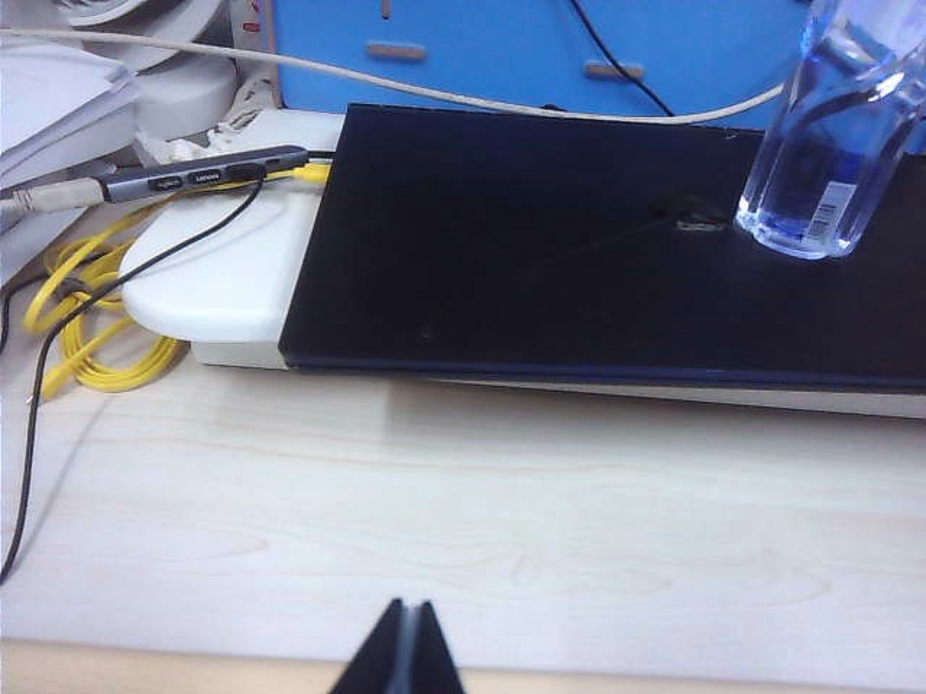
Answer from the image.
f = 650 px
Query: Question for the scene: gripper goes 10 centimetres ahead in its facing direction — is the USB hub at (204,174) still beyond it? True or false?
Result: true
Query: How should I move, left or right, to get my gripper in line with the USB hub at (204,174)?
Result: The answer is left.
